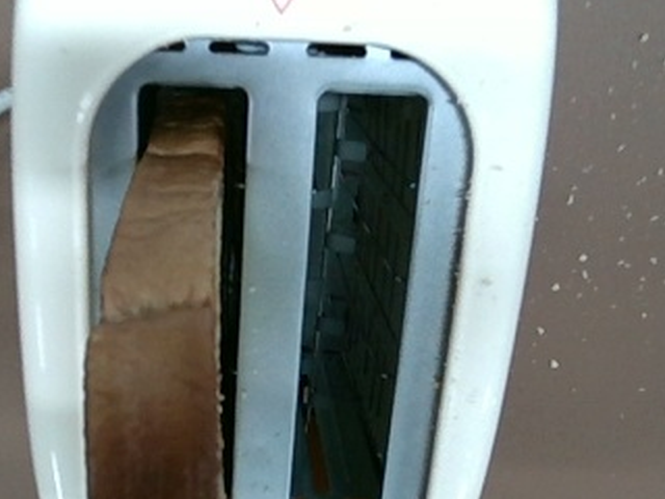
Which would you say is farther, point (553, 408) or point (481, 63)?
point (553, 408)

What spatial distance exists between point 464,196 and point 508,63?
0.104 feet

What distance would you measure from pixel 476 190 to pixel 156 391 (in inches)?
4.05

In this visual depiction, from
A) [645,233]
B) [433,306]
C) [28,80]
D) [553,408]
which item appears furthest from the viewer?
[553,408]

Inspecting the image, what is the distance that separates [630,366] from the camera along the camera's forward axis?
40.6 centimetres

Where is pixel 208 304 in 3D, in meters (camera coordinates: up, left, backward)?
(-0.009, 0.021, -0.133)

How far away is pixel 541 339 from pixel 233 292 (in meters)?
0.228

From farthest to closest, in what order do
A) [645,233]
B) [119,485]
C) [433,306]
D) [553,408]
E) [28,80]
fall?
[553,408] → [645,233] → [433,306] → [28,80] → [119,485]

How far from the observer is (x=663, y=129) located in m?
0.368

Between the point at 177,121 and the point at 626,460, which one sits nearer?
the point at 177,121

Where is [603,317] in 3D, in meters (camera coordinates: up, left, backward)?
(-0.032, -0.125, -0.395)

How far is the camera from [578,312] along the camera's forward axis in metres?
0.393

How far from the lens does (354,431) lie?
0.760 feet

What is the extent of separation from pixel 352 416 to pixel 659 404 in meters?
0.240

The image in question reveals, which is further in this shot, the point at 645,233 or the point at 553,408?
the point at 553,408

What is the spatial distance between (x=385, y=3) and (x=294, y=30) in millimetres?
20

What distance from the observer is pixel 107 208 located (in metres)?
0.188

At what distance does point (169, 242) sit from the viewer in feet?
0.478

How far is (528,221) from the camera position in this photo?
0.205 meters

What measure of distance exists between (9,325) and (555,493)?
11.23 inches

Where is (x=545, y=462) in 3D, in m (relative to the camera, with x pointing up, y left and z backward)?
(-0.107, -0.105, -0.420)

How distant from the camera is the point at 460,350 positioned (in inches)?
8.17

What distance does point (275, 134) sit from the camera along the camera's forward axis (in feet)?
0.621
